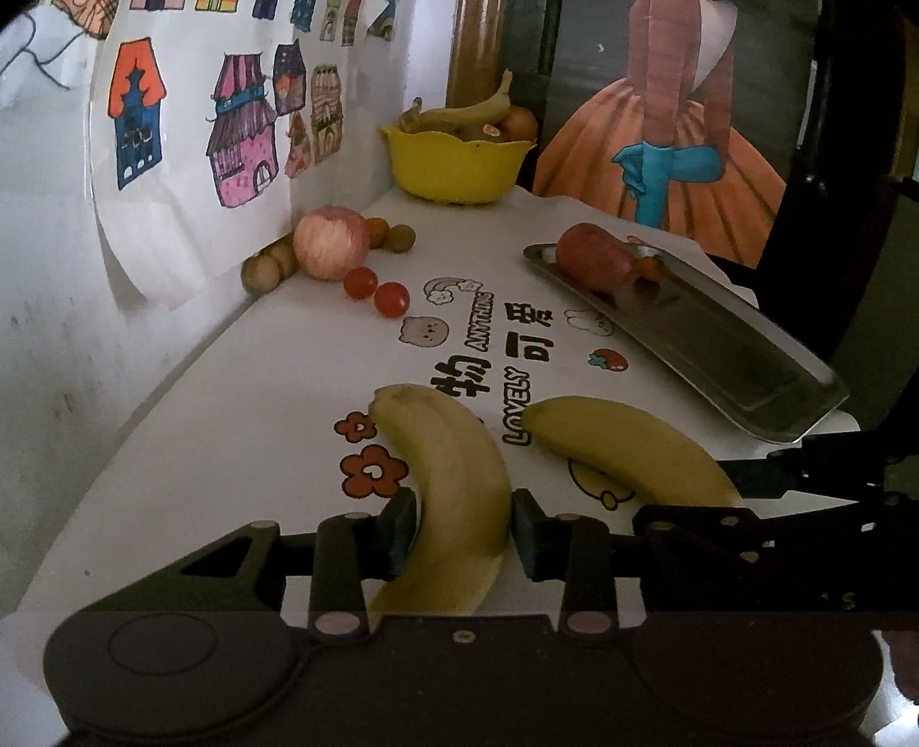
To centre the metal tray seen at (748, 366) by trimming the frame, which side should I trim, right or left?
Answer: left
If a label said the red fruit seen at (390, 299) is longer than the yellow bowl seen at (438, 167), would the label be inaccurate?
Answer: yes
